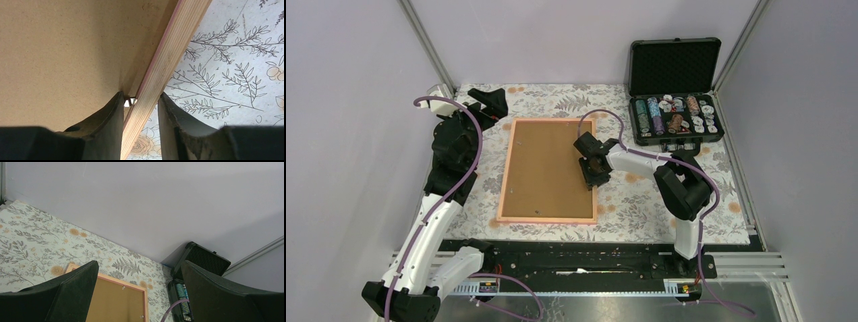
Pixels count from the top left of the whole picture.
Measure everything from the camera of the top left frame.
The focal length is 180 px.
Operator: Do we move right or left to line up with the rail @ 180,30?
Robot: right
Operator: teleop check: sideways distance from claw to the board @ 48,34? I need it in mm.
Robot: 68 to the left
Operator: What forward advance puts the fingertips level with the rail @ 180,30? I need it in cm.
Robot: 1.2
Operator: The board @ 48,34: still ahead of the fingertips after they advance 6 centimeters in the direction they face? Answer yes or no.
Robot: No.
